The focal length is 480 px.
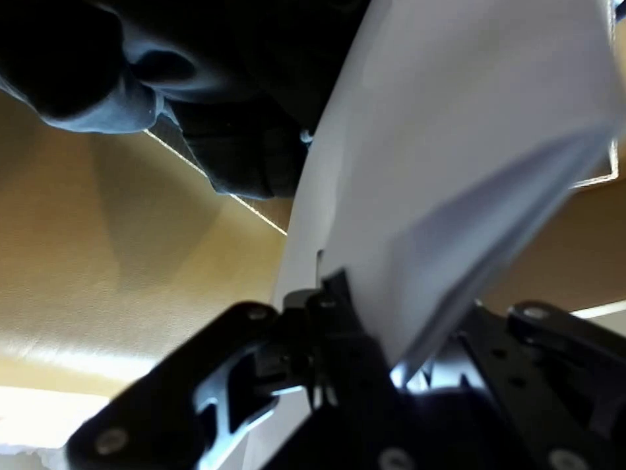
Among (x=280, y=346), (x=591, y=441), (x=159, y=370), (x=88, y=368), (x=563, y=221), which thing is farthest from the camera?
(x=563, y=221)

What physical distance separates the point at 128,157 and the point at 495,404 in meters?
0.349

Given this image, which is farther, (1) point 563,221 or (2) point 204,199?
(1) point 563,221

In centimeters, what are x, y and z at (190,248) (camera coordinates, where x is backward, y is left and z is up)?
(-45.0, 11.6, -1.3)

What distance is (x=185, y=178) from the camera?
1.383ft

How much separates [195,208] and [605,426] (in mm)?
378

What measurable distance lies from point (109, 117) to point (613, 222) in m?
1.045

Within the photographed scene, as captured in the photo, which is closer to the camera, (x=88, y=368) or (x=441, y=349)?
(x=441, y=349)

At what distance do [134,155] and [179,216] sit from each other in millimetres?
73

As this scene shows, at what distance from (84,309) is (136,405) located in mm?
334

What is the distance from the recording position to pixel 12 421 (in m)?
0.932

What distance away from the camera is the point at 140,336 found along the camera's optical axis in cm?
43.6

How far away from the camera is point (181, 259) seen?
0.445 m

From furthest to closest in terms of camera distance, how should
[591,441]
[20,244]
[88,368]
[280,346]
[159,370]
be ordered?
[88,368] > [20,244] > [280,346] > [159,370] > [591,441]

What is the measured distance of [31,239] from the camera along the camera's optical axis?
0.333 meters

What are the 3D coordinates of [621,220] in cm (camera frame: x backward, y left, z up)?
(-102.1, -62.0, 3.0)

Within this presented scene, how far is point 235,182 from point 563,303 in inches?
35.88

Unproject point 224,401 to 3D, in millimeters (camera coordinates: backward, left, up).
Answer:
(-104, 19, -36)

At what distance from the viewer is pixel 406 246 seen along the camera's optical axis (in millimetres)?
127

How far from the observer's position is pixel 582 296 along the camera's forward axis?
1.014 metres

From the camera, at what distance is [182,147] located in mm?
384

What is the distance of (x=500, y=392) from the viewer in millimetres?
90

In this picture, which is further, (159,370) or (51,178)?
(51,178)
